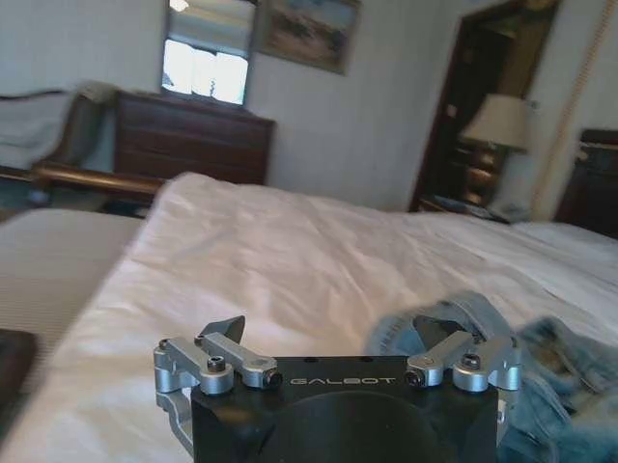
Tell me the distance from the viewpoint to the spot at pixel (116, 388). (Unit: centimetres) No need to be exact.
37
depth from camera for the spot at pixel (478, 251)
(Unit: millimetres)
1316
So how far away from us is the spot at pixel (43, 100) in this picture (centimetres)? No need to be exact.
290
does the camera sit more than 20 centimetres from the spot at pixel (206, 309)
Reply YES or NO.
YES
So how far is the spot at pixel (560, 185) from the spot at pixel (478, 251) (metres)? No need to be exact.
1.40
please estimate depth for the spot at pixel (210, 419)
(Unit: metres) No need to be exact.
0.12
